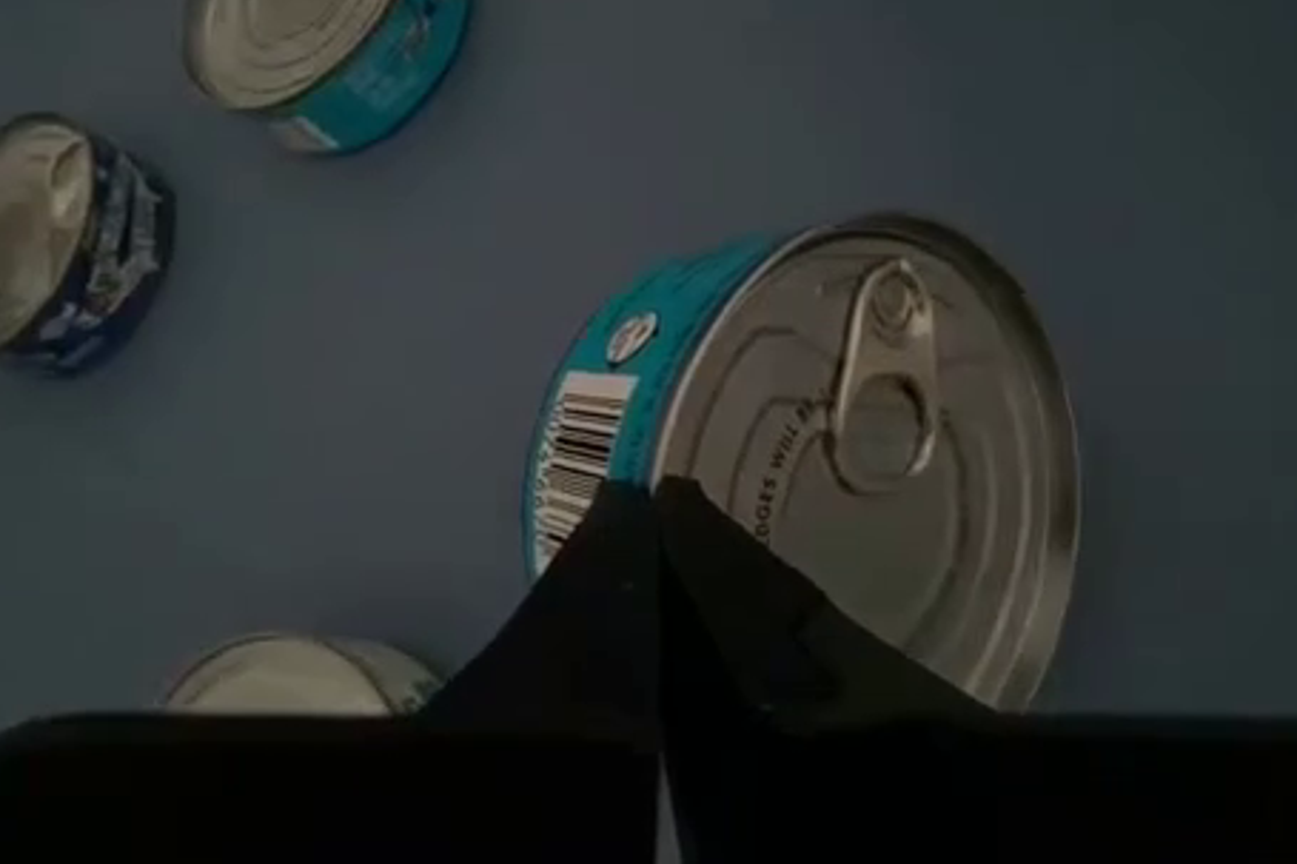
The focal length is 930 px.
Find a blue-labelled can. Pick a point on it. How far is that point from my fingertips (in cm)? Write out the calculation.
Where the fingertips would meet: at (637, 516), depth: about 10.9 cm
Blue-labelled can: at (49, 249), depth: about 28.6 cm
Ahead = object depth - fingertip depth = 28.6 - 10.9 = 17.7 cm
Right of the fingertips: about -16.5 cm
Down from the fingertips: about -5.2 cm
Straight-line distance = sqrt(ahead^2 + right^2 + down^2) = sqrt(17.7^2 + (-16.5)^2 + (-5.2)^2) = 24.8 cm
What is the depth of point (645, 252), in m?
0.225
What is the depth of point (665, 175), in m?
0.228
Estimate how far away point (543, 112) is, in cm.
25.1
